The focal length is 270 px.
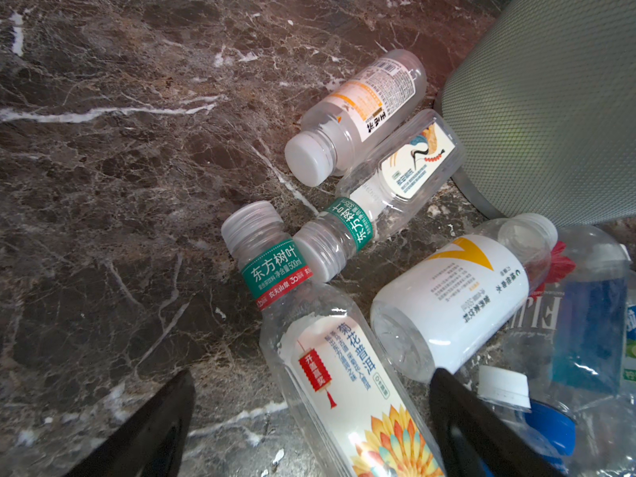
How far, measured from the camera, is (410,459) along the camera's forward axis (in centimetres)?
14.4

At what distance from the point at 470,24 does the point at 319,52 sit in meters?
0.27

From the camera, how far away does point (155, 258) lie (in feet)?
0.62

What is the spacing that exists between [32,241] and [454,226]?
34.5 centimetres

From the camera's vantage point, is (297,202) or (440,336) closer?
(440,336)

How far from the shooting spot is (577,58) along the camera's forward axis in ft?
0.63

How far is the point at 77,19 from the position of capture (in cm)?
21.4

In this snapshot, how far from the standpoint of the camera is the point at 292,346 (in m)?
0.15

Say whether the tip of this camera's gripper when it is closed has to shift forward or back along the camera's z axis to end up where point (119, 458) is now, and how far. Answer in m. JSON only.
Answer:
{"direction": "back", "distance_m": 0.037}

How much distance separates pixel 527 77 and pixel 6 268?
1.303 feet

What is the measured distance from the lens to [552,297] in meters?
0.24

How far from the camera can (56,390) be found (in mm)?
154

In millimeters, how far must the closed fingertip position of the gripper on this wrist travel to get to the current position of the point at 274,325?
65

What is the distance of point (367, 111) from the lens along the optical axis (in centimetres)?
20.9

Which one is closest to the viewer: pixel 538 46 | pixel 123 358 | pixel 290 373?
pixel 290 373

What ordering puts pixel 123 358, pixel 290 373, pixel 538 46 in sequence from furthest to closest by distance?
1. pixel 538 46
2. pixel 123 358
3. pixel 290 373

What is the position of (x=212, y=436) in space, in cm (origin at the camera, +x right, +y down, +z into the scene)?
(-6.8, 11.8, 17.3)

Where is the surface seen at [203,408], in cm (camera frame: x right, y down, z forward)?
(-7.5, 10.3, 17.5)

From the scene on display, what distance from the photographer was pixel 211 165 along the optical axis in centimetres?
21.8

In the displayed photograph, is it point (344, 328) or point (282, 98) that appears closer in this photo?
point (344, 328)

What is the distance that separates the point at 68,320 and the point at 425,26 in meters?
0.48

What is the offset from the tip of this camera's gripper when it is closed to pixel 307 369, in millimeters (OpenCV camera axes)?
(-2, 16, 48)

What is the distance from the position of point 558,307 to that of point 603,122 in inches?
5.31

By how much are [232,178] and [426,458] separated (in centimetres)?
21.6

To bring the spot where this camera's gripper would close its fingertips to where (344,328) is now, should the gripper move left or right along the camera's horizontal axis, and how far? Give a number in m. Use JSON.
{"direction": "right", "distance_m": 0.019}

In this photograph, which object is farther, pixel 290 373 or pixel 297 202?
pixel 297 202

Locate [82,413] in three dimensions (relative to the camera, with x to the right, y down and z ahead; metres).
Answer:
(-0.139, 0.096, 0.156)
